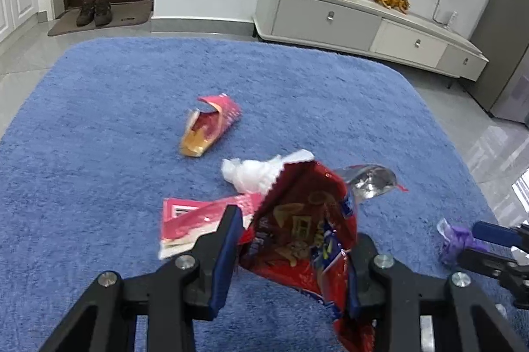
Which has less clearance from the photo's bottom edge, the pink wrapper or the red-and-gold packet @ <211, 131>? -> the pink wrapper
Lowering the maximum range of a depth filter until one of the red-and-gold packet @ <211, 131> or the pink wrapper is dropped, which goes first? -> the red-and-gold packet
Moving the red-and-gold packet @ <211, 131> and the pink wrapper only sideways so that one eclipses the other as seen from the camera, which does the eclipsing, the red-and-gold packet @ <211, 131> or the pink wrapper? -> the pink wrapper
